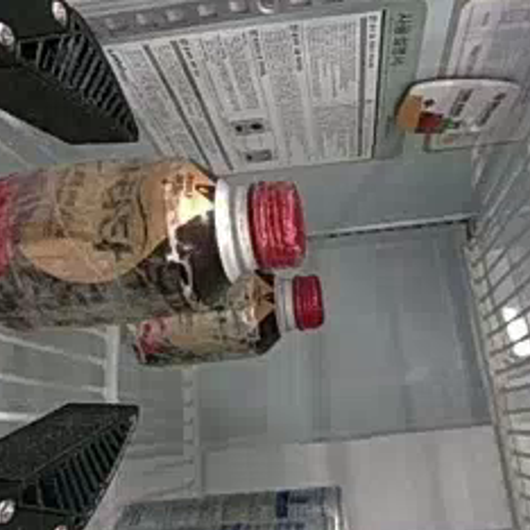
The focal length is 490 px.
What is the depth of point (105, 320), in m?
0.198
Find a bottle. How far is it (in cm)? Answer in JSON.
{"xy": [105, 243], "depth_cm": 17.7}
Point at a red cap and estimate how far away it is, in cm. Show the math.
Position in the image: (277, 216)
Endpoints: (277, 182), (277, 268)
Size in the image = 268 − 182 = 86 px
Actual size ≈ 3.3 cm
Depth = focal length × actual size ÷ size in the image = 490 × 3.3 ÷ 86 = 18.8 cm
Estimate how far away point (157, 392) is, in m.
0.418
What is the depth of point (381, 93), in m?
0.289
